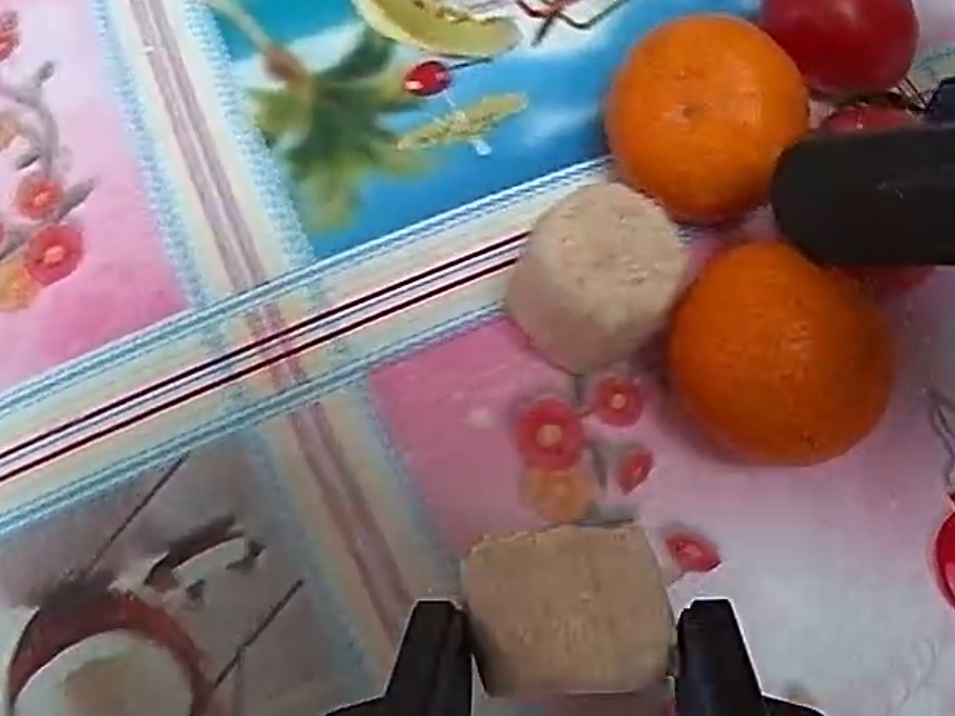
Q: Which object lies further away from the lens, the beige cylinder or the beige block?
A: beige cylinder
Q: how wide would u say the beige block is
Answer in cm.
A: 2.4
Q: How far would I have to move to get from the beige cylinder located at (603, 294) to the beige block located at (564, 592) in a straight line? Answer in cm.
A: 4.4
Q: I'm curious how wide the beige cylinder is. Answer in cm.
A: 2.3
